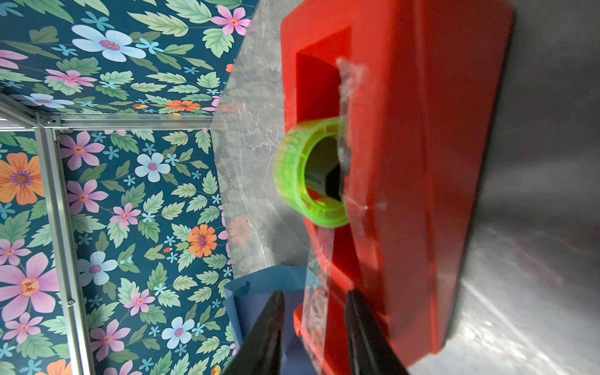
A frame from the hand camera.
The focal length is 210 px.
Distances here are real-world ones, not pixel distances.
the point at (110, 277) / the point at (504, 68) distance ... 901 mm
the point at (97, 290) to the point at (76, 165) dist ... 333 mm
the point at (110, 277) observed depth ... 606 mm
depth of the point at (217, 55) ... 403 mm
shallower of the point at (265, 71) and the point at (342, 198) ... the point at (342, 198)
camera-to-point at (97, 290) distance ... 590 mm
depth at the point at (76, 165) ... 581 mm
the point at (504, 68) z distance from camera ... 81 mm
